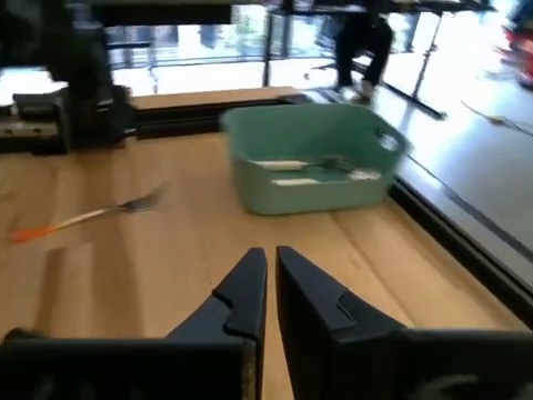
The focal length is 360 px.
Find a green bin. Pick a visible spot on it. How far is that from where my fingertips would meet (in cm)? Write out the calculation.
Where the fingertips would meet: at (271, 261), depth ≈ 10.9 cm
Green bin: at (302, 131), depth ≈ 49.8 cm
Forward = object depth − fingertip depth = 49.8 − 10.9 = 38.9 cm
Right of the fingertips ≈ 8.0 cm
Down from the fingertips ≈ -11.3 cm
Total distance = √(forward² + right² + down²) = √(38.9² + 8.0² + (-11.3)²) = 41.3 cm
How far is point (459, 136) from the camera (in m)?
2.61
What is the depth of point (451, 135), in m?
2.62
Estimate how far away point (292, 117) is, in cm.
48.5
